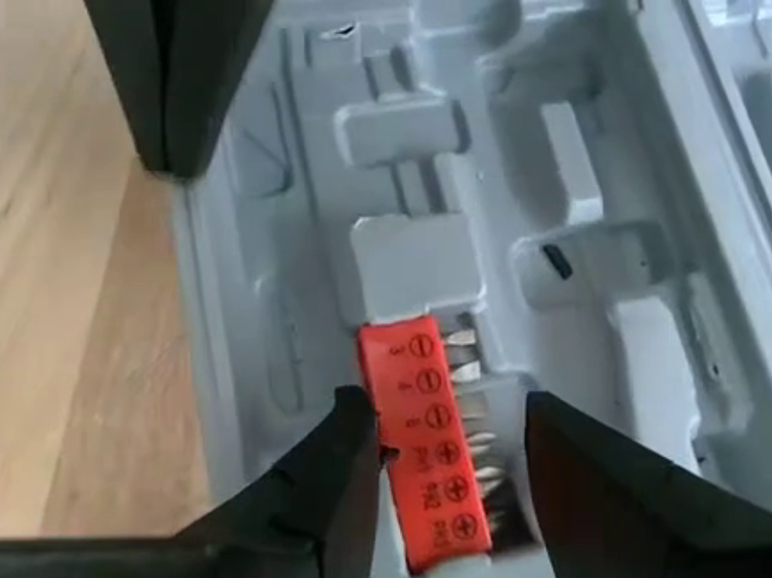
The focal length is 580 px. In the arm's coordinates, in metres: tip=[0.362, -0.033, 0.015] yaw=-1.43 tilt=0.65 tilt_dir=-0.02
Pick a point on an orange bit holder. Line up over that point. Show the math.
Orange bit holder: pixel (427, 441)
Where the gripper would land: (455, 421)
Offset right in the image ≈ -0.006 m
Offset up in the image ≈ -0.004 m
Image right, in the arm's axes = (cos(yaw), sin(yaw)) = (cos(-1.43), sin(-1.43)) = (0.140, -0.990)
Image up, in the arm's axes = (-sin(yaw), cos(yaw)) = (0.990, 0.140)
Move = offset right × image right + offset up × image up = -0.006 × (0.140, -0.990) + (-0.004) × (0.990, 0.140) = (-0.005, 0.005) m
New position = tip + move = (0.362, -0.033) + (-0.005, 0.005) = (0.357, -0.028) m
Distance to move = √((-0.005)² + 0.005²) = 0.007 m
Already lined up (within 0.02 m)? 0.007 < 0.02, so yes
